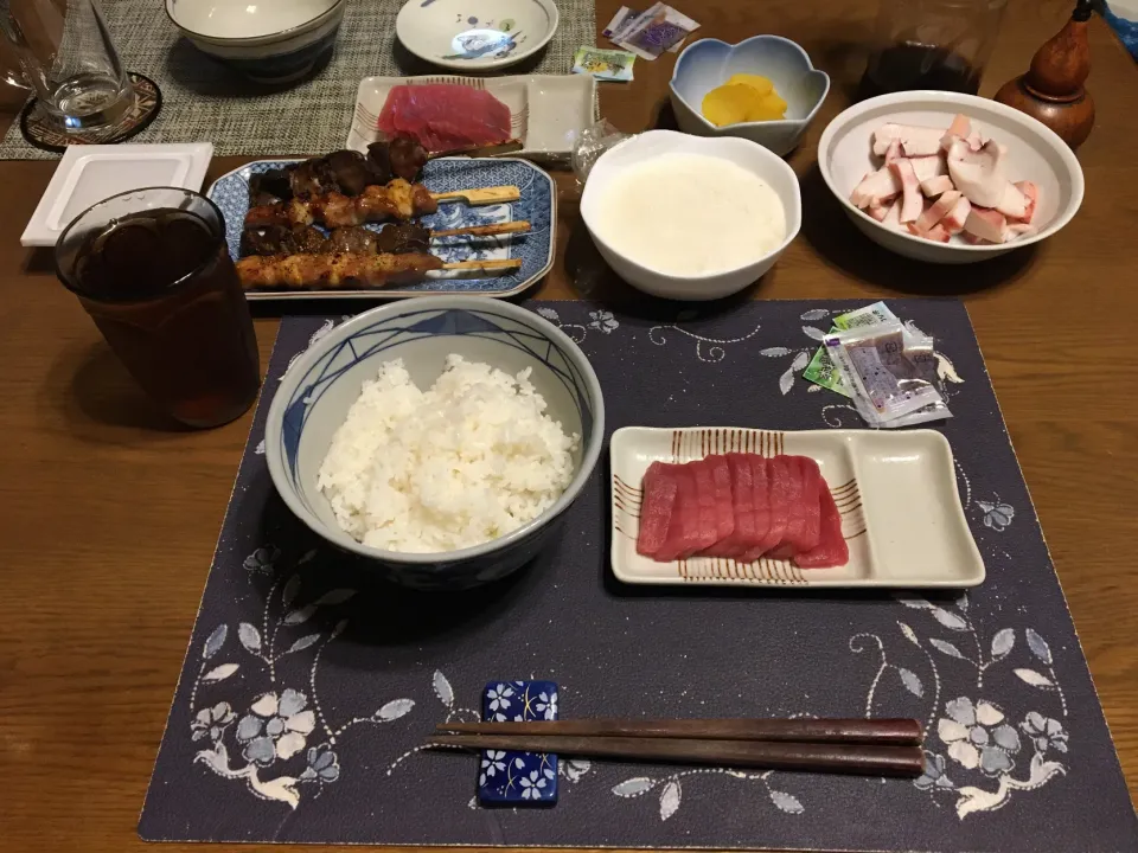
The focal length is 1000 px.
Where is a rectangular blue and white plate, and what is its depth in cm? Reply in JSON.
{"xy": [441, 219], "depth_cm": 66.3}
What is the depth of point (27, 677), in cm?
46.5
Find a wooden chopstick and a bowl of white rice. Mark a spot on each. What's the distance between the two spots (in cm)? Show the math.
Wooden chopstick: at (708, 752), depth ≈ 43.0 cm
Bowl of white rice: at (436, 436), depth ≈ 47.2 cm
Gap across the image ≈ 18.3 cm
Depth gap = 47.2 − 43.0 = 4.2 cm
Total distance = √(gap across the image² + depth gap²) = √(18.3² + 4.2²) = 18.8 cm
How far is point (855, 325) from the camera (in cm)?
58.9
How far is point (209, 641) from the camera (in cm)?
46.8
